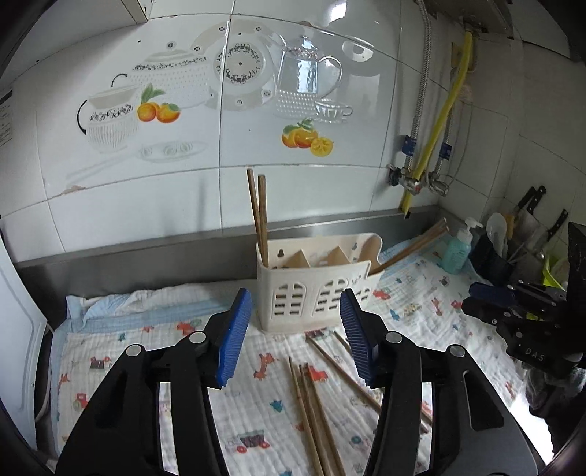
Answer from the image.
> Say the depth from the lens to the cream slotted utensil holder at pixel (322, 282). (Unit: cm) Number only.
29
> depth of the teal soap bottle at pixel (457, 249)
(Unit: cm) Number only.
48
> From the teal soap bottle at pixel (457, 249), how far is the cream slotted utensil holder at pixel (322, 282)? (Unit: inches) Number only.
17
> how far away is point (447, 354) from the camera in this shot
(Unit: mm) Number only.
61
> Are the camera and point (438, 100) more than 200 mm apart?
Yes.
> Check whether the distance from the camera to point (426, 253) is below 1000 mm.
Yes.
